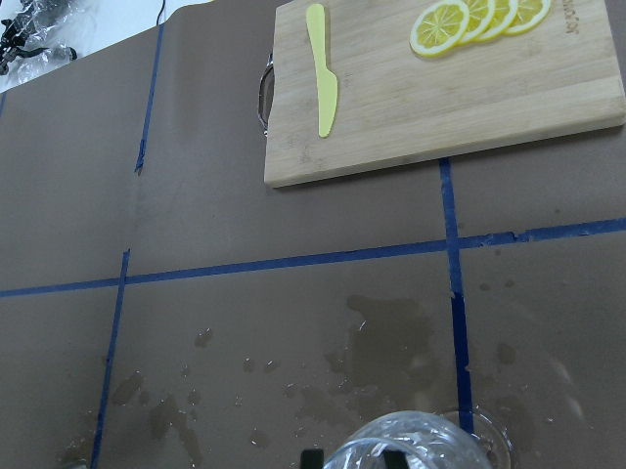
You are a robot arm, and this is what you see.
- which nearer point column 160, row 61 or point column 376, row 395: point column 376, row 395
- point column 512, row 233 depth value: 0.373 metres
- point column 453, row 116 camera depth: 0.408 metres
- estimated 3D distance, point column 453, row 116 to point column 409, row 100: 0.048 metres
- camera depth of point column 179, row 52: 0.646 metres
